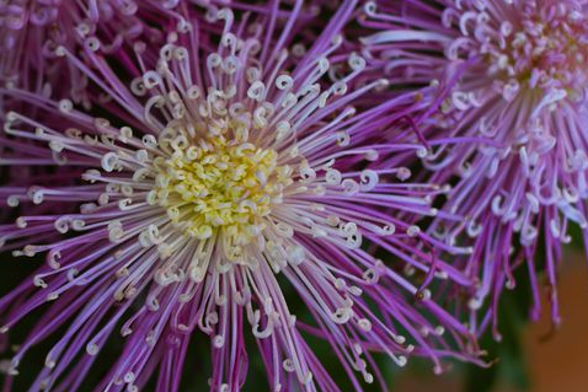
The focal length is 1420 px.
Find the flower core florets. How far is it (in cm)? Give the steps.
Pixel: (219, 177)
Edge pixels: (193, 122), (250, 243)
Size in pixels = sqrt((250 - 193)^2 + (243 - 122)^2) = 134 px
Physical size ≈ 2.8 cm
Distance from the camera = focal length * physical size / size in pixels = 1420 * 2.8 / 134 = 29.7 cm
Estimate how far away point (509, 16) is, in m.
0.310
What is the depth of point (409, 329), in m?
0.300
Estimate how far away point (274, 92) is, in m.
0.303
